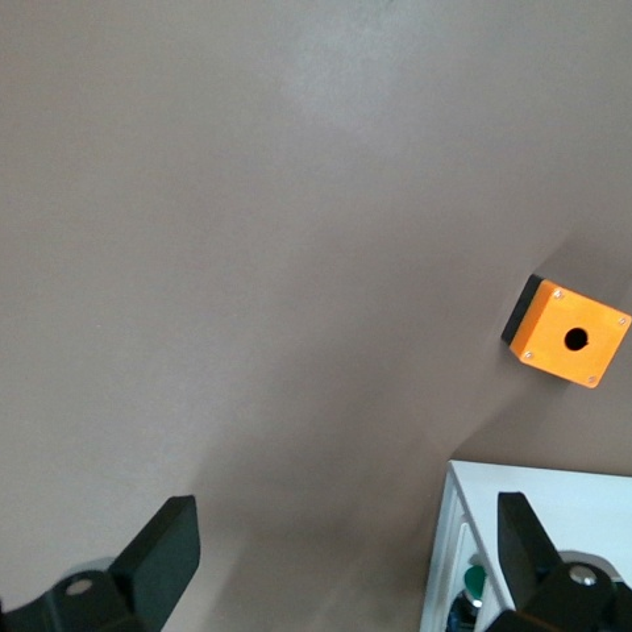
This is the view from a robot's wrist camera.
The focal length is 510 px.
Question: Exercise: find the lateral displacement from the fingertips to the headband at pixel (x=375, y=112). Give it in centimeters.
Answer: not in this picture

